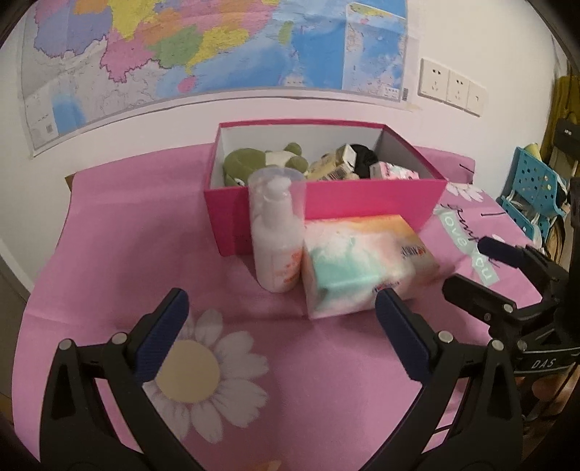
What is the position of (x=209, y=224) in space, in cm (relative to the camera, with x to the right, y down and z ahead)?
(-9.6, -0.4, 29.0)

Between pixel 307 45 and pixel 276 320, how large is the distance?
1.321ft

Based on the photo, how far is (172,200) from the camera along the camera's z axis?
1.098 feet

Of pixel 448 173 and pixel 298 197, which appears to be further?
pixel 448 173

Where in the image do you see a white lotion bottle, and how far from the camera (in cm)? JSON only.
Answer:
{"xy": [277, 236], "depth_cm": 17.2}

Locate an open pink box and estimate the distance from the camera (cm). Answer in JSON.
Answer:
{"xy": [363, 203], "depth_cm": 21.9}

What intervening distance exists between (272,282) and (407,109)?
0.434 metres

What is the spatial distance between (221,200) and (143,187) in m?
0.268

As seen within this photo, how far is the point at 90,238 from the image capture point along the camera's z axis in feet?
0.853

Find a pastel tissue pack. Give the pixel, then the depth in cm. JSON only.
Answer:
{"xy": [359, 261], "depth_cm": 17.2}

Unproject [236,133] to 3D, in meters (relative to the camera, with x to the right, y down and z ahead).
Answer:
(-0.068, -0.143, 0.314)

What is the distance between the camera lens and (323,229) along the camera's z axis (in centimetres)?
20.4

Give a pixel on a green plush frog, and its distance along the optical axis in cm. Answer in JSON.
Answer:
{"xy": [250, 163], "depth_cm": 29.8}

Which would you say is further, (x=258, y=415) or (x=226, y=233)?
(x=226, y=233)

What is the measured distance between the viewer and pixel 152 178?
359 millimetres

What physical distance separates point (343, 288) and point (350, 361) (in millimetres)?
70

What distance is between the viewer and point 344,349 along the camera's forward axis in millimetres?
169

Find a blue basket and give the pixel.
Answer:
(533, 188)

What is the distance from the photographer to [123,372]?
0.045 meters

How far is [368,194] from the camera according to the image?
0.697ft

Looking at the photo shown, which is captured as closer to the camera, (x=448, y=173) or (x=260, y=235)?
(x=260, y=235)

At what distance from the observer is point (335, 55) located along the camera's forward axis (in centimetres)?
29.3
